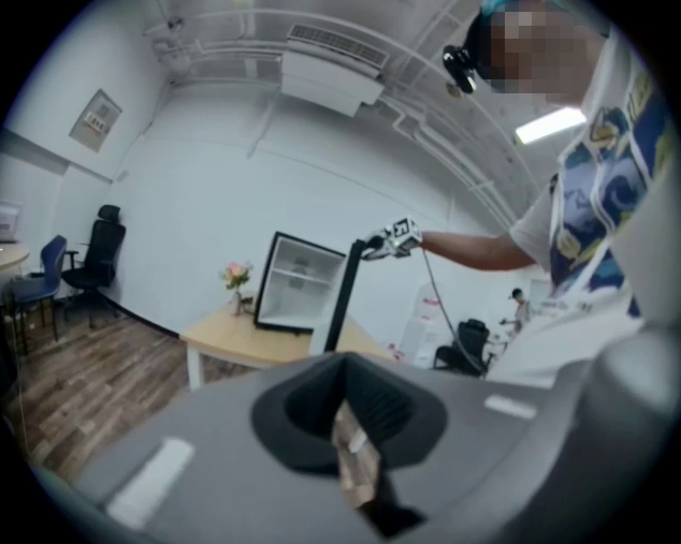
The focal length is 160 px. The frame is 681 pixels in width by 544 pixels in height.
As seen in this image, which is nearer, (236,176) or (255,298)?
(255,298)

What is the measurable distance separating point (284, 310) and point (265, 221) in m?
0.985

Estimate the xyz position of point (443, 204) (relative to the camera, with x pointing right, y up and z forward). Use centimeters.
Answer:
(152.4, 101.2, 207.3)

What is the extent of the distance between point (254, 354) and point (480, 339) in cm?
301.9

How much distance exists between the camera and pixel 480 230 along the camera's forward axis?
7.925 feet

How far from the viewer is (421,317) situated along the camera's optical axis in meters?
1.865

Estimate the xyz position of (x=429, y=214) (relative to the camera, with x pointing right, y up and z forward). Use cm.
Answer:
(121.2, 79.8, 198.9)

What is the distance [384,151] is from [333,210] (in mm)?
1102

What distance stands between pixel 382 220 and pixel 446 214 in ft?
3.882

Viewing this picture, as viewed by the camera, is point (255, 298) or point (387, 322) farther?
point (387, 322)

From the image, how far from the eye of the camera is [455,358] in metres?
1.135

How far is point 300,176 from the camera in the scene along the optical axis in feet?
4.864

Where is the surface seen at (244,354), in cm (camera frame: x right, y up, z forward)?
(-34.9, -30.0, 50.2)

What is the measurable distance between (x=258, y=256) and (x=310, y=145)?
1.331 m

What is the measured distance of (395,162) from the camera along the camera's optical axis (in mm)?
1799

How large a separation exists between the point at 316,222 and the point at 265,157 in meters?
0.882

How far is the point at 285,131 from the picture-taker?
4.616ft

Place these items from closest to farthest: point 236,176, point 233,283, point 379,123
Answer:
point 233,283 < point 236,176 < point 379,123

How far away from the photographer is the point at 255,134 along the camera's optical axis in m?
1.308

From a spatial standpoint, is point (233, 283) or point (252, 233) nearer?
point (233, 283)

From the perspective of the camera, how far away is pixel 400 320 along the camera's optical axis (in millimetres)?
1945

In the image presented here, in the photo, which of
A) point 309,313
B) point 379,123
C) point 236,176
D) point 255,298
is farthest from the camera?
point 379,123

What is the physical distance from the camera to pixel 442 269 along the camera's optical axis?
2124 millimetres
